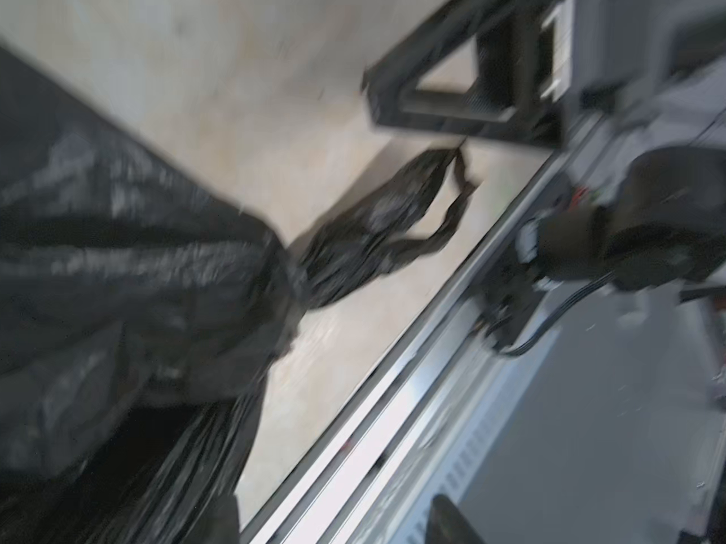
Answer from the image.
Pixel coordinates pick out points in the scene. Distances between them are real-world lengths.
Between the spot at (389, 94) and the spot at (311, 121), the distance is 122 millimeters.
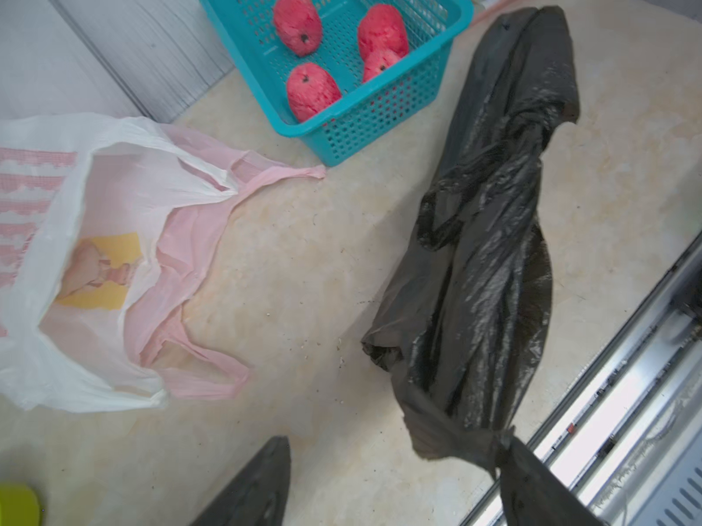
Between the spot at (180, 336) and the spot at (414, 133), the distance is 391 millimeters.
